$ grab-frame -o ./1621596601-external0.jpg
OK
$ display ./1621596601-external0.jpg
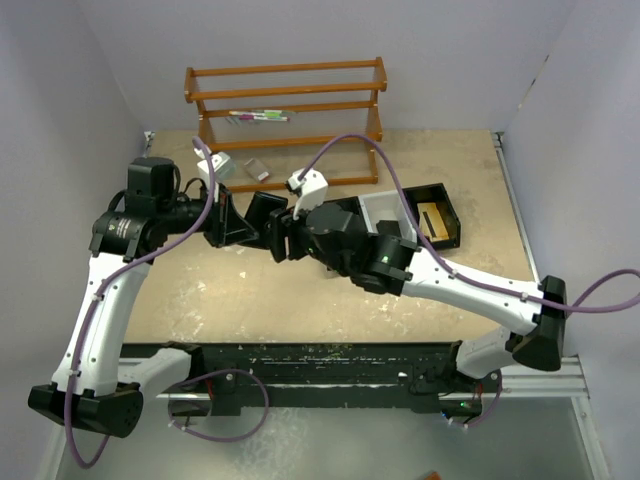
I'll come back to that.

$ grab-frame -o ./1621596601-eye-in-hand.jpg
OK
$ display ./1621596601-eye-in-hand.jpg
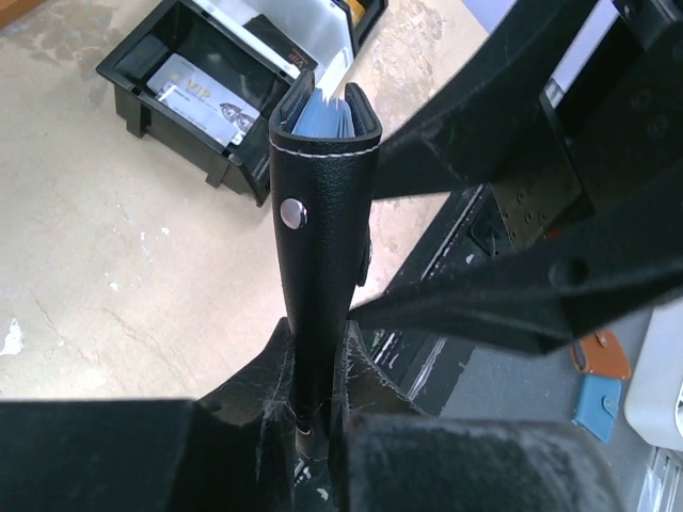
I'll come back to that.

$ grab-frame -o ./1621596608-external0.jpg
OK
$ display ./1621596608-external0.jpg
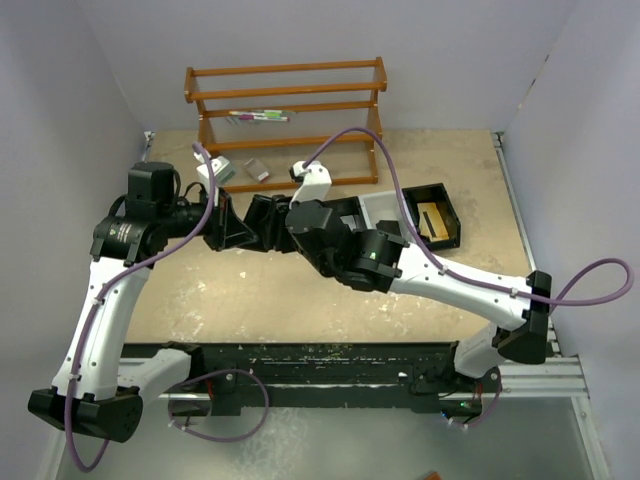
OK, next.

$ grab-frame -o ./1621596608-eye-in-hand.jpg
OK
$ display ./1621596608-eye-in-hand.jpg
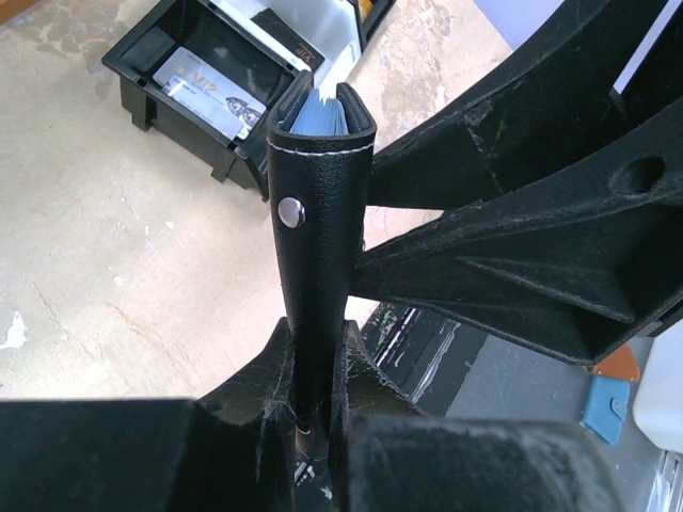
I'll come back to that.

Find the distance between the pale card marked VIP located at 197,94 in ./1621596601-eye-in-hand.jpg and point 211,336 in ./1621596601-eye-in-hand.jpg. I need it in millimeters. 261
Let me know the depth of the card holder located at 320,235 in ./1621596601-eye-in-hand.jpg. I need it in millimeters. 89
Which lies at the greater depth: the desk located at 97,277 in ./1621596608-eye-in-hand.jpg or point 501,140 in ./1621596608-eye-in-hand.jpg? desk located at 97,277 in ./1621596608-eye-in-hand.jpg
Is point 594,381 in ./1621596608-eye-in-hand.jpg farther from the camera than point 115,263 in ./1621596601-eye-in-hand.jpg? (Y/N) Y
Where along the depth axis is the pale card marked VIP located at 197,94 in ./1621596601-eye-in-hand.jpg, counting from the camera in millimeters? 450
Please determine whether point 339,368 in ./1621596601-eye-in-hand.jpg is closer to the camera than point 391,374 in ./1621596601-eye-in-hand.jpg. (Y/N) Y
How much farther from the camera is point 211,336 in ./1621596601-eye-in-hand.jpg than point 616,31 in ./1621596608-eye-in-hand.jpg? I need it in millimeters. 311
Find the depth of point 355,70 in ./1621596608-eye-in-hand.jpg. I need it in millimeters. 555
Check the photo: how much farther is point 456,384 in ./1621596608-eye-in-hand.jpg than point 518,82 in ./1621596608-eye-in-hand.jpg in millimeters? 402
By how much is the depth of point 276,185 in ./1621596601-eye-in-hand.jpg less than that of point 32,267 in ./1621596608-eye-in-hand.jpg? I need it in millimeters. 271
